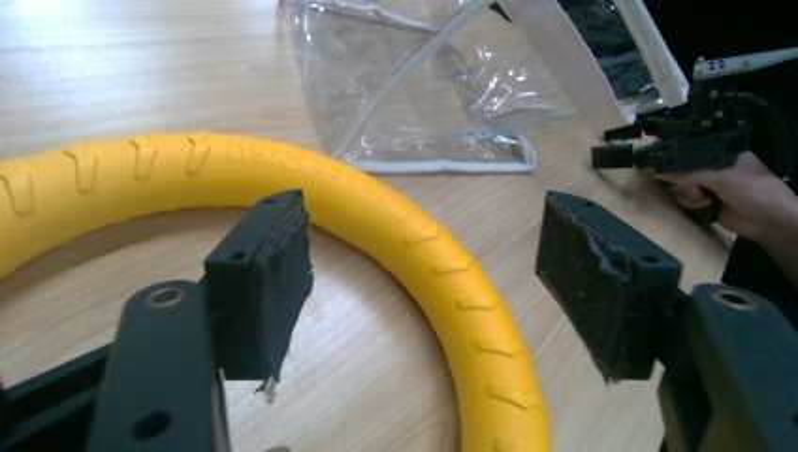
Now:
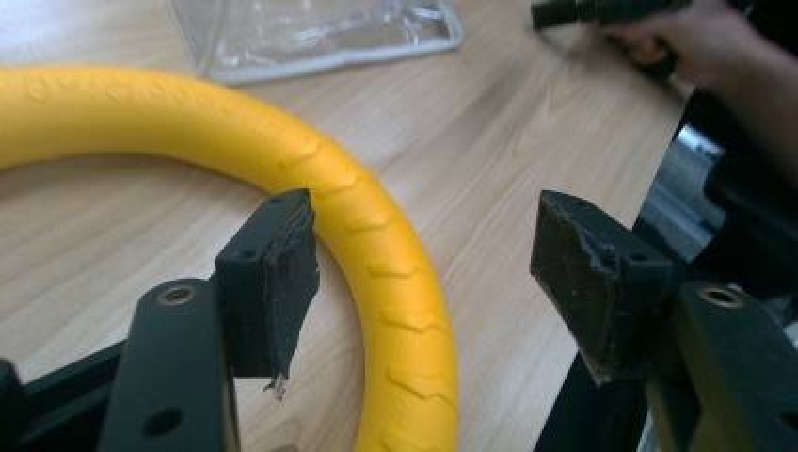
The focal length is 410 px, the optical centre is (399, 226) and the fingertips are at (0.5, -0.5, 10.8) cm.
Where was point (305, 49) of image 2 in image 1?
[412, 153]
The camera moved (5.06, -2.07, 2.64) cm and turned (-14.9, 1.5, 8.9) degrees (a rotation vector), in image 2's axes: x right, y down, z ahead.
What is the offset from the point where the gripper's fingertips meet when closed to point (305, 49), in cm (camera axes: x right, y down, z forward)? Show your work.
Same point in image 1: (412, 153)
Lens distortion: small
Without the rotation = (412, 153) rotated by (14.9, -1.5, -8.9) degrees = (381, 35)
Disparity in x = 381 - 305 = 76 px
Pixels from centre = 381 - 399 = -18 px
Depth = (focal length · move right - pixels from centre · move ahead) / disparity = (410 · 5.06 - (-18) · 2.64) / 76 = (2074.6 - (-47.52)) / 76 = 2122.12 / 76 = 27.9 cm
Right of the camera = (x - centre x) · depth / focal length = (305 - 399) · 27.9 / 410 = -6.4 cm
Down from the camera = (y - centre y) · depth / focal length = (49 - 226) · 27.9 / 410 = -12.0 cm
Offset = (right, down, depth) - fingertips = (-6.4, -12.0, 27.9) - (0.5, -0.5, 10.8) = (-6.9, -11.5, 17.1) cm
Between the fingers? no
